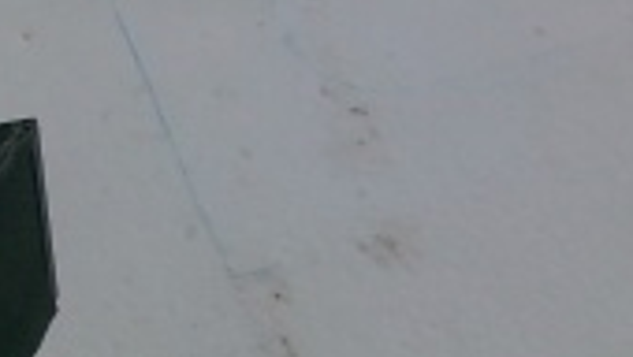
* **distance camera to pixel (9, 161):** 8.4 centimeters.
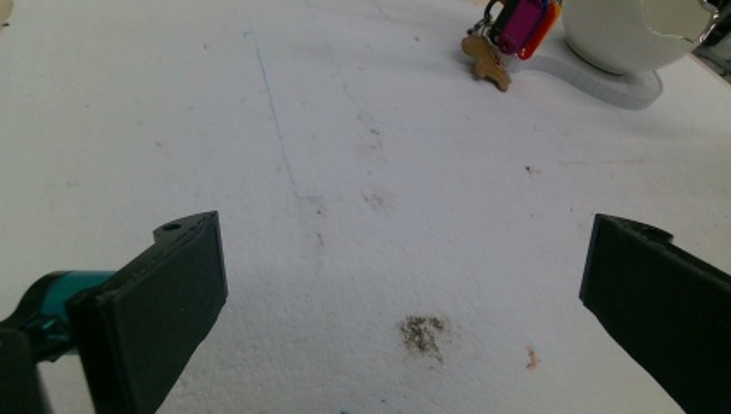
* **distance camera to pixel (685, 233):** 27.7 centimeters.
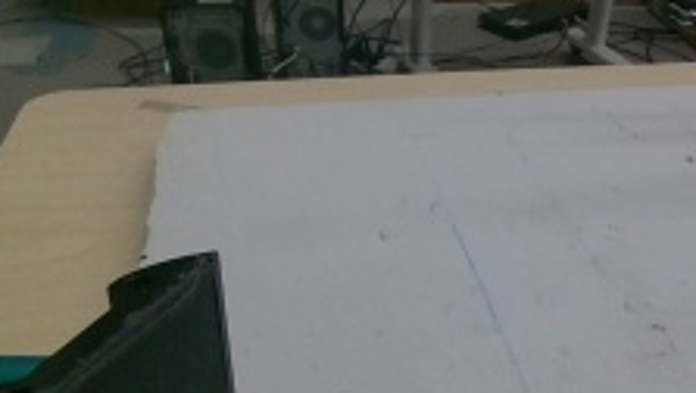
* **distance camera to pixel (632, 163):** 34.7 centimeters.
